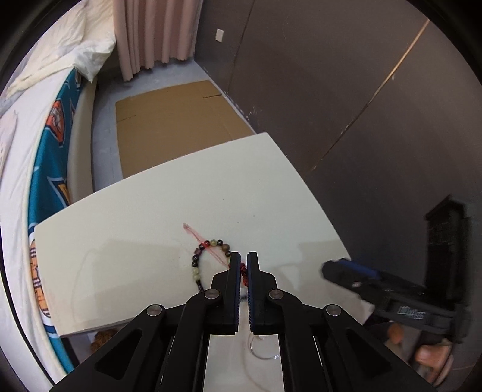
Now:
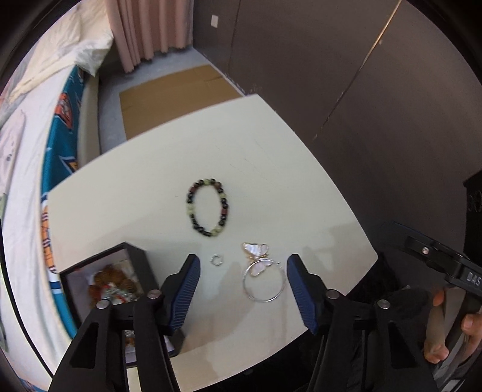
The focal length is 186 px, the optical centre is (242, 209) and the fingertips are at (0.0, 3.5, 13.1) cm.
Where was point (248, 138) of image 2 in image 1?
[256, 189]
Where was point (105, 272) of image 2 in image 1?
[106, 331]
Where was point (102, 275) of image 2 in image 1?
[103, 333]
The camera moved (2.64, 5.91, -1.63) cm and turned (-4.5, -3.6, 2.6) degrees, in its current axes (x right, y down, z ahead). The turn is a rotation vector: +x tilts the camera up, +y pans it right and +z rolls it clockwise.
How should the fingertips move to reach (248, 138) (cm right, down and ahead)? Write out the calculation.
Match in image 1: (256, 189)
Lens distortion: too large to triangulate
Depth by eye ≈ 27.1 cm
Right of the camera ≈ 0.9 cm
Down from the camera ≈ -10.9 cm
Offset = (right, down, depth) - fingertips = (0.9, -10.9, 27.1) - (0.0, 3.5, 13.1) = (0.9, -14.4, 14.0) cm
Between the fingers? no
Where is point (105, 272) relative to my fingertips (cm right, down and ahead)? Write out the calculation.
Match in image 1: (106, 331)
Lens distortion: too large to triangulate
Depth by eye ≈ 16.2 cm
Right of the camera ≈ -15.8 cm
Down from the camera ≈ 7.2 cm
Offset = (right, down, depth) - fingertips = (-15.8, 7.2, 16.2) - (0.0, 3.5, 13.1) = (-15.8, 3.7, 3.1) cm
Between the fingers? no
